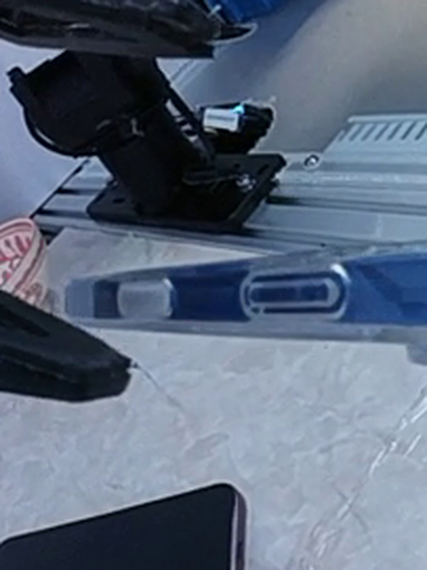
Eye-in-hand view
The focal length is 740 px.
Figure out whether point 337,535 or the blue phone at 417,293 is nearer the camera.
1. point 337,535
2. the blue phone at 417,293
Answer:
2
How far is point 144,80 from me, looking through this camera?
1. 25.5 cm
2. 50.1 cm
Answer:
2
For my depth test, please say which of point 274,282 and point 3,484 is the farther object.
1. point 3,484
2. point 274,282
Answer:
1
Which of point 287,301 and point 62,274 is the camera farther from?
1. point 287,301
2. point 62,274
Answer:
2
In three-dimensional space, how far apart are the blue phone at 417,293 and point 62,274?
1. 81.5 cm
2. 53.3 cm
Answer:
2
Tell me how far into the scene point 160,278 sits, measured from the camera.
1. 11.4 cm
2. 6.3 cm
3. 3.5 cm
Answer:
1
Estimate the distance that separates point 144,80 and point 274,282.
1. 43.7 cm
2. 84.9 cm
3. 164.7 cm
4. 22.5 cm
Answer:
1
